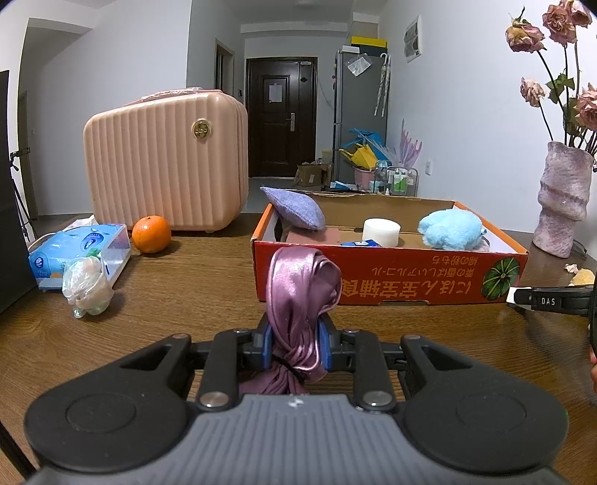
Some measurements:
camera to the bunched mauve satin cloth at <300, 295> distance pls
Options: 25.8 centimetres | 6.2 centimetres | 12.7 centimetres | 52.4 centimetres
12.7 centimetres

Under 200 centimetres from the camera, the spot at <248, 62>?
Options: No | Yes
No

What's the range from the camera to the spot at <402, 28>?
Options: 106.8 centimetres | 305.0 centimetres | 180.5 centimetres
180.5 centimetres

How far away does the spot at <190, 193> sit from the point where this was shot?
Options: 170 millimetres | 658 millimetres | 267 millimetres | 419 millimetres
419 millimetres

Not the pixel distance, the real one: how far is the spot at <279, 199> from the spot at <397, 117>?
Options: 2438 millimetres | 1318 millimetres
2438 millimetres

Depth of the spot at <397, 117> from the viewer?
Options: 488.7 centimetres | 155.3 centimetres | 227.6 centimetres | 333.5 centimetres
227.6 centimetres

